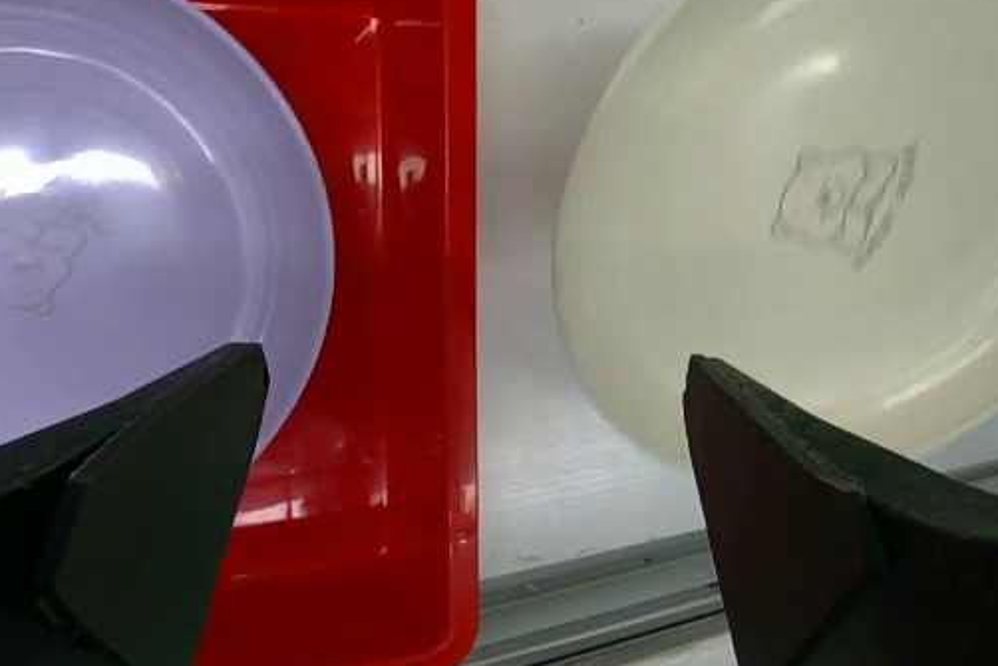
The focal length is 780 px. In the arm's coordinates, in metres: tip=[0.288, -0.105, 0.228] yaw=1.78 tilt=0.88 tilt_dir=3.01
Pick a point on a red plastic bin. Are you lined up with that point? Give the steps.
Red plastic bin: pixel (348, 585)
Spot straight below the gripper: (339, 302)
Gap right in the picture ≈ 0.016 m
Gap up in the picture ≈ -0.135 m
Picture right, in the arm's axes = (cos(yaw), sin(yaw)) = (cos(1.78), sin(1.78)) = (-0.208, 0.978)
Picture up, in the arm's axes = (-sin(yaw), cos(yaw)) = (-0.978, -0.208)
Move = gap right * picture right + gap up * picture up = 0.016 * (-0.208, 0.978) + (-0.135) * (-0.978, -0.208) = (0.129, 0.044) m
New position = tip + move = (0.288, -0.105) + (0.129, 0.044) = (0.417, -0.061) m
Distance to move = sqrt(0.129^2 + 0.044^2) = 0.136 m
Lined up (within 0.02 m)? 0.136 >= 0.02, so no
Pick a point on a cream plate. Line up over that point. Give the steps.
Cream plate: pixel (830, 162)
Spot straight below the gripper: (339, 302)
Gap right in the picture ≈ 0.133 m
Gap up in the picture ≈ 0.047 m
Picture right, in the arm's axes = (cos(yaw), sin(yaw)) = (cos(1.78), sin(1.78)) = (-0.208, 0.978)
Picture up, in the arm's axes = (-sin(yaw), cos(yaw)) = (-0.978, -0.208)
Move = gap right * picture right + gap up * picture up = 0.133 * (-0.208, 0.978) + 0.047 * (-0.978, -0.208) = (-0.074, 0.120) m
New position = tip + move = (0.288, -0.105) + (-0.074, 0.120) = (0.214, 0.015) m
Distance to move = sqrt((-0.074)^2 + 0.120^2) = 0.141 m
Lined up before the move (within 0.02 m)? 0.141 >= 0.02, so no
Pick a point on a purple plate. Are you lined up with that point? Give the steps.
Purple plate: pixel (96, 207)
Spot straight below the gripper: (339, 302)
Gap right in the picture ≈ -0.079 m
Gap up in the picture ≈ 0.032 m
Picture right, in the arm's axes = (cos(yaw), sin(yaw)) = (cos(1.78), sin(1.78)) = (-0.208, 0.978)
Picture up, in the arm's axes = (-sin(yaw), cos(yaw)) = (-0.978, -0.208)
Move = gap right * picture right + gap up * picture up = -0.079 * (-0.208, 0.978) + 0.032 * (-0.978, -0.208) = (-0.015, -0.084) m
New position = tip + move = (0.288, -0.105) + (-0.015, -0.084) = (0.273, -0.189) m
Distance to move = sqrt((-0.015)^2 + (-0.084)^2) = 0.085 m
Lined up (within 0.02 m)? 0.085 >= 0.02, so no
